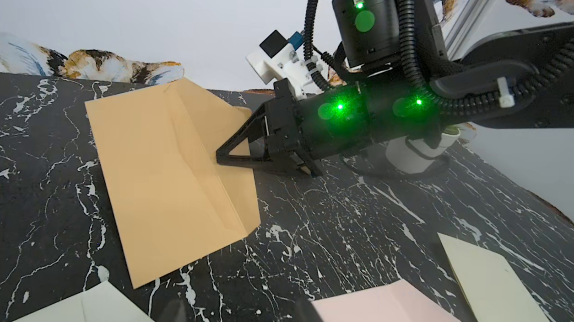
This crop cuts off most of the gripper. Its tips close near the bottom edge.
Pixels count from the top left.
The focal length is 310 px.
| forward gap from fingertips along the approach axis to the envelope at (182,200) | 19.4 cm |
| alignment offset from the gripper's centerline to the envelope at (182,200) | Left by 6.1 cm, down by 10.3 cm |
